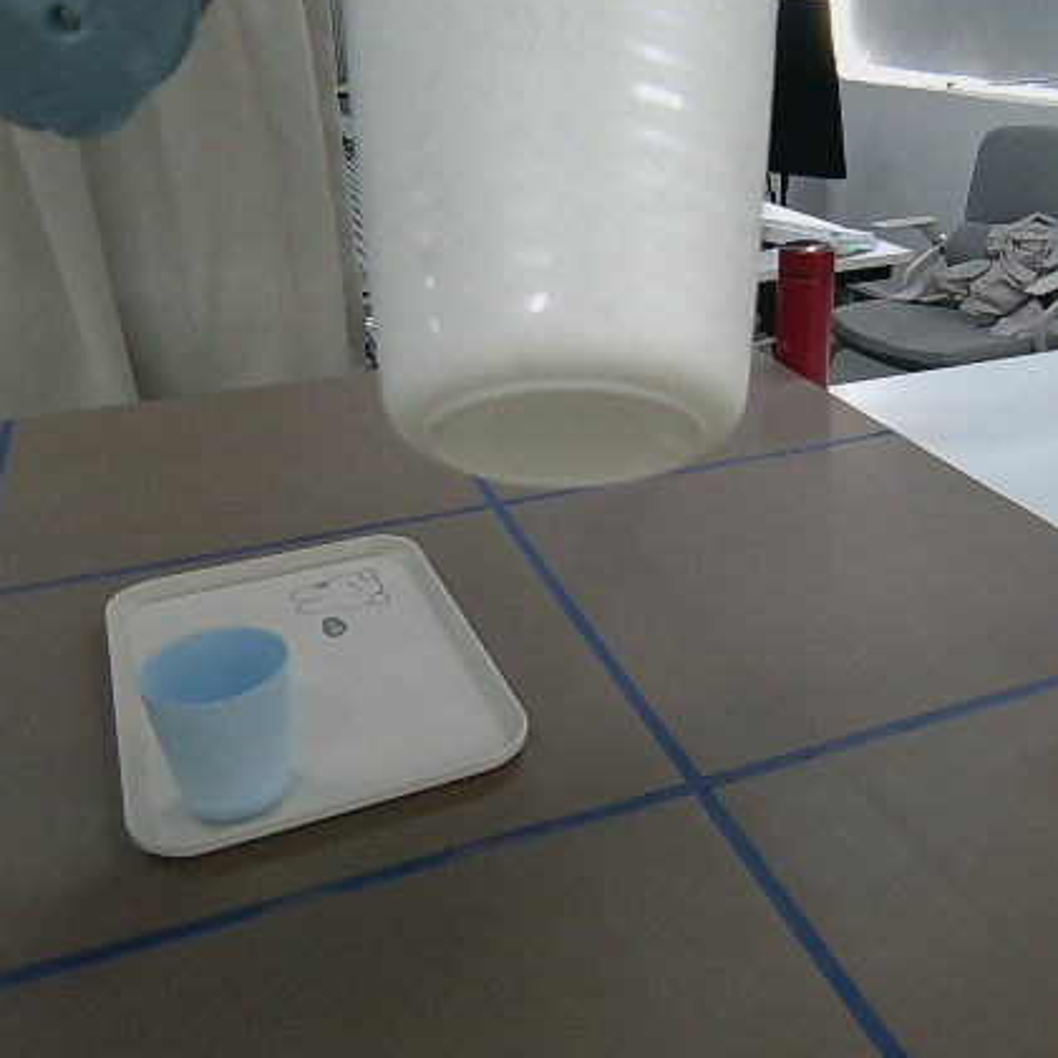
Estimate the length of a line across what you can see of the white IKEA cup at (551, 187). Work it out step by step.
Real size ≈ 7.5 cm
Edges: (361, 187), (762, 187)
Size in pixels = 762 - 361 = 401 px
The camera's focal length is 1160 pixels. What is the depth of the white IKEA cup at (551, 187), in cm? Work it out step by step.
Depth = focal length · real size / size in pixels = 1160 · 7.5 / 401 = 21.7 cm
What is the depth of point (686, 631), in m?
0.800
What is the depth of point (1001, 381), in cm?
156.9
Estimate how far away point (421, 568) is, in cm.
86.7
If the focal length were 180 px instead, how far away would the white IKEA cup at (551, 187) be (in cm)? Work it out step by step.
Depth = focal length · real size / size in pixels = 180 · 7.5 / 401 = 3.4 cm
